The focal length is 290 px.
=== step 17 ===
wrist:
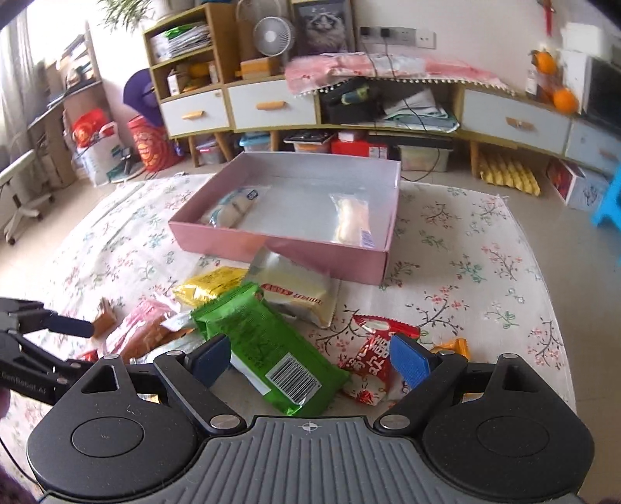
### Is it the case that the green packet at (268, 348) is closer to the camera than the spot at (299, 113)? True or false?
true

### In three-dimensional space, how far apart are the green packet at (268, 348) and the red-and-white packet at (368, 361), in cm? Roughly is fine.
7 centimeters

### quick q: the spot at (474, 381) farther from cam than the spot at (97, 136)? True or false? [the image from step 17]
false

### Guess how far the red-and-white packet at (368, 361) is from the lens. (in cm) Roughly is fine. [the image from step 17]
19 centimeters

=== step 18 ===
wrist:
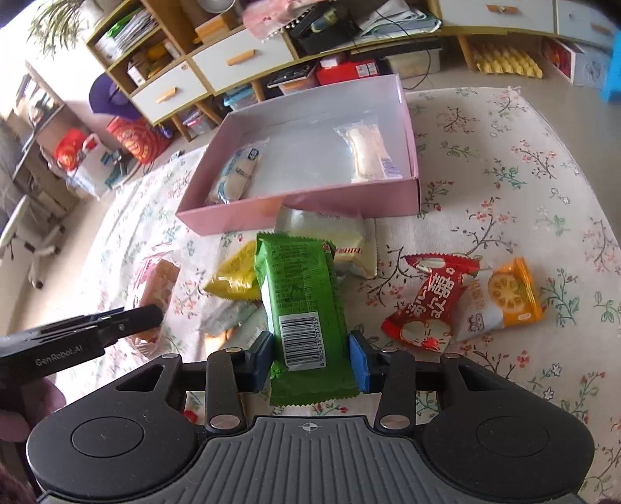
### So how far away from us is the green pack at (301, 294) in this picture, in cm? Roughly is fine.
13 centimeters

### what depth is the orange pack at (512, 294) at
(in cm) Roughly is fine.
16 centimeters

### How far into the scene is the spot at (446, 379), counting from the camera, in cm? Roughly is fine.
7 centimeters

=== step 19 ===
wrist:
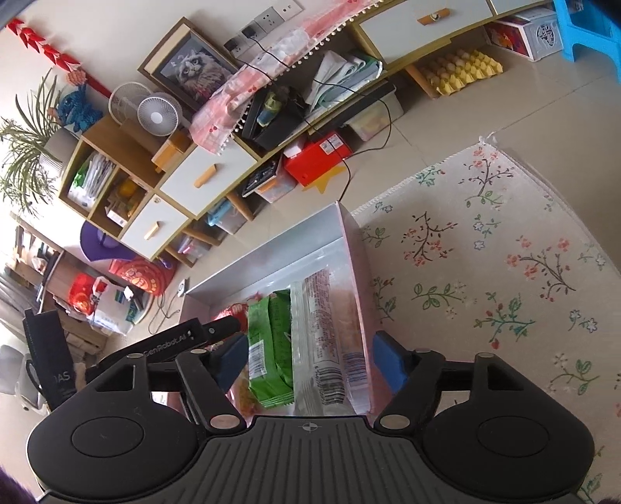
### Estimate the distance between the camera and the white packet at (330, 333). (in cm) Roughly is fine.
20 centimeters

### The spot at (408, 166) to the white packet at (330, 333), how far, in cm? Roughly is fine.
71 centimeters

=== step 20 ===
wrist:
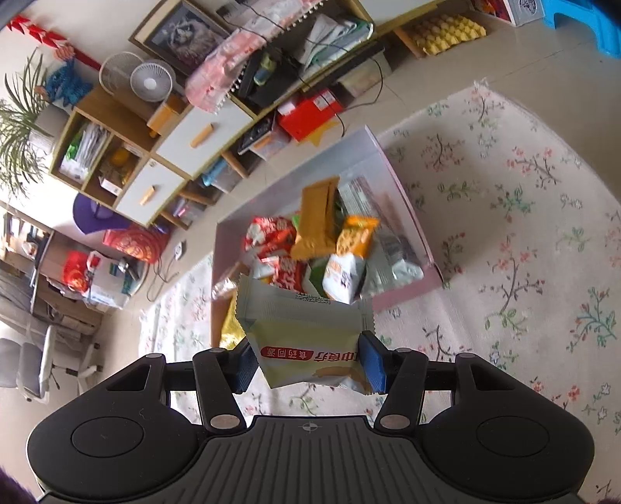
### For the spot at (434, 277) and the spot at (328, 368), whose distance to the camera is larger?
the spot at (434, 277)

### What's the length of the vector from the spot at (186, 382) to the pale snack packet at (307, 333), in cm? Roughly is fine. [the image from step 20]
5 centimeters

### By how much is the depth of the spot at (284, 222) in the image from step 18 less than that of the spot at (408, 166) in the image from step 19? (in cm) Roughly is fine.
52 centimeters

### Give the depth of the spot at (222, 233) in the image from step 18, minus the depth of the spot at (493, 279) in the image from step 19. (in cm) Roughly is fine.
13 centimeters

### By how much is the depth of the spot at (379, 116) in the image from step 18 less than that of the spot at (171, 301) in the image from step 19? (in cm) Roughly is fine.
102 centimeters

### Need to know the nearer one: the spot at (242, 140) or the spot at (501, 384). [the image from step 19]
the spot at (501, 384)

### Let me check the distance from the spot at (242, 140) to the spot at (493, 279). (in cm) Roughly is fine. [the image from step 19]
90 centimeters

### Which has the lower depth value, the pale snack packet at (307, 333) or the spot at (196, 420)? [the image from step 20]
the pale snack packet at (307, 333)

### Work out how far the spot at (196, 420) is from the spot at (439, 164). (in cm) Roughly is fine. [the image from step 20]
44 centimeters

